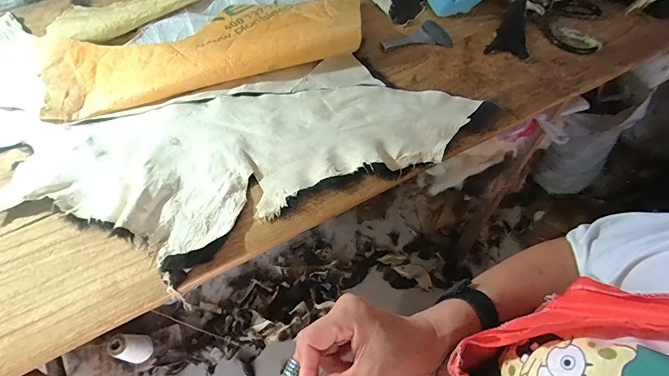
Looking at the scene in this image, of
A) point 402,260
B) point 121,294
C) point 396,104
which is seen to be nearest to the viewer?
point 121,294

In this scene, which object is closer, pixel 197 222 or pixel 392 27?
pixel 197 222

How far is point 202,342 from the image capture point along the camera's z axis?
1310mm

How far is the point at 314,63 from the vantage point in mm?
647

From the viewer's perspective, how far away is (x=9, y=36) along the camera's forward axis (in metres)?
0.70

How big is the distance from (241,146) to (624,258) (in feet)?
1.62

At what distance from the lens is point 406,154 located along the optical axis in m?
0.57

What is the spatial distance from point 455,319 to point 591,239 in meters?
0.17

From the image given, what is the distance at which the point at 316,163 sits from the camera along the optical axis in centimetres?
56.1

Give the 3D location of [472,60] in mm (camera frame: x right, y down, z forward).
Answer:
(257, -238, 671)

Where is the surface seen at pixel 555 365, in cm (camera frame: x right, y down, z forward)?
(14.9, 12.0, 24.2)

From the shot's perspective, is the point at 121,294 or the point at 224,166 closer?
the point at 121,294

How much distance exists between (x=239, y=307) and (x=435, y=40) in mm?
1150

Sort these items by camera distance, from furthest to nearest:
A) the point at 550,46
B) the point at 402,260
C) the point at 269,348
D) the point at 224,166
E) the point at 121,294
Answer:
the point at 402,260 > the point at 269,348 > the point at 550,46 > the point at 224,166 > the point at 121,294

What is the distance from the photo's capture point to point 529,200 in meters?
1.53

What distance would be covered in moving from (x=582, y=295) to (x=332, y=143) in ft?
1.28

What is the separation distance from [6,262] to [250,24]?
55.6 centimetres

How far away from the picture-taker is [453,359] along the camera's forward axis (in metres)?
0.28

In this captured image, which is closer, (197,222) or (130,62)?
(197,222)

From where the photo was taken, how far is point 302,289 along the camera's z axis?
1375mm

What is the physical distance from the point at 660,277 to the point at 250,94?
0.58 m

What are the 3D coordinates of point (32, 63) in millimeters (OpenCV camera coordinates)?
(-554, -228, 660)

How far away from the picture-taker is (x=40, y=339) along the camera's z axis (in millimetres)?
453
